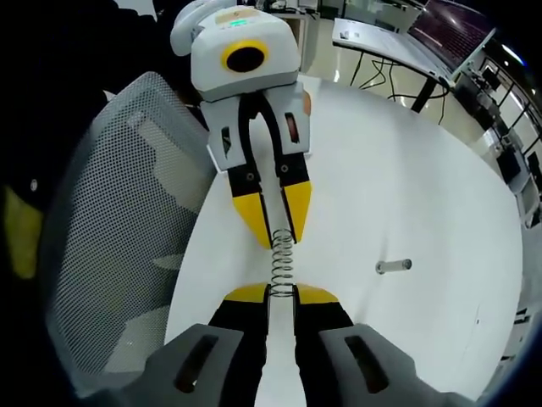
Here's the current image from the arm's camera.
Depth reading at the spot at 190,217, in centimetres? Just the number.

24.0

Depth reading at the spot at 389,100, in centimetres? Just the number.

31.9

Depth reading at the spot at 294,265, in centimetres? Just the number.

19.7

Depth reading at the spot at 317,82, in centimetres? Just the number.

33.3

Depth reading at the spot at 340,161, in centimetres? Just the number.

24.9

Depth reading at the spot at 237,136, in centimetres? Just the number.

12.7

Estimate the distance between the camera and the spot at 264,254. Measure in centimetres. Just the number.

20.3

